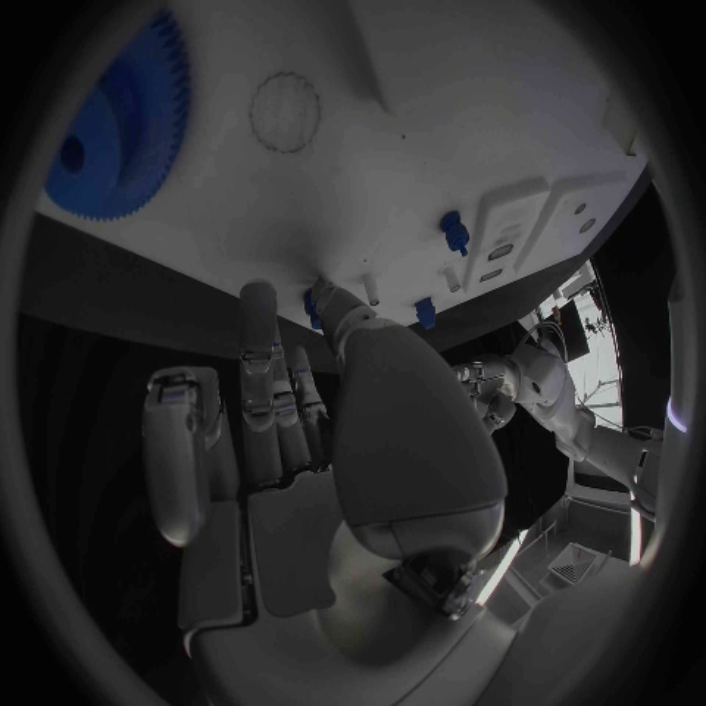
Q1. Determine whether point x=236, y=234 or point x=396, y=255 is closer to the camera. Use a full sentence.
A1. In the depth comparison of point x=236, y=234 and point x=396, y=255, the closer one is point x=236, y=234.

Q2. What depth would a depth sensor at the camera report for point x=444, y=212? Tell me briefly.
A2. The distance from the camera to point x=444, y=212 is 98 millimeters.

Q3. Tell which is farther away: point x=205, y=180 or point x=216, y=336. Use a full sentence.
A3. Between point x=205, y=180 and point x=216, y=336, the more distant from the lens is point x=216, y=336.

Q4. Looking at this photo, what's the depth of point x=337, y=184? Use a full sentence.
A4. From the viewpoint of this photo, point x=337, y=184 is 72 millimeters away.

Q5. Depth to point x=227, y=199, please. Tell me briefly.
A5. The depth at point x=227, y=199 is 60 millimeters.

Q6. How much distance lies between point x=337, y=184 and point x=227, y=199, point to point? Tell me briefly.
A6. distance from point x=337, y=184 to point x=227, y=199 is roughly 45 millimeters

